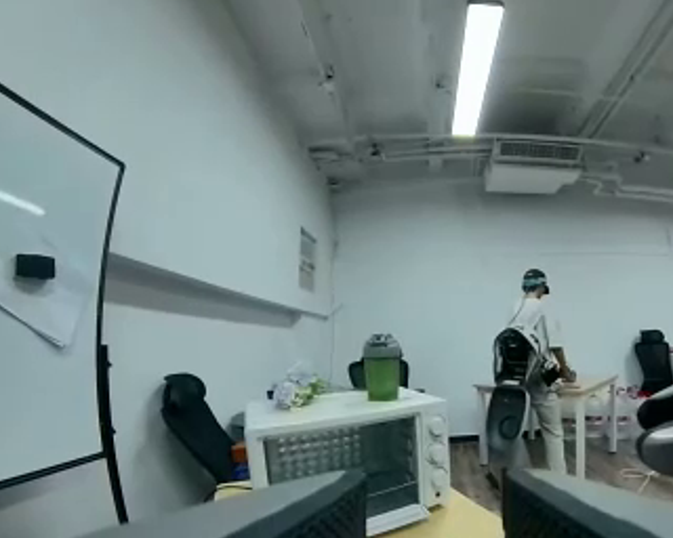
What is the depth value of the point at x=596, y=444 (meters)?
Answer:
2.059
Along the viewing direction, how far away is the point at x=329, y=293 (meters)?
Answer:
3.643
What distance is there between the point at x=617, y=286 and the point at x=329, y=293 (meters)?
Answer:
3.416
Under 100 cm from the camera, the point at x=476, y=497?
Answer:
No
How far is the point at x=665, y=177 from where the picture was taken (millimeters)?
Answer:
2541
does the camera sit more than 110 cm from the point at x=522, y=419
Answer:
Yes
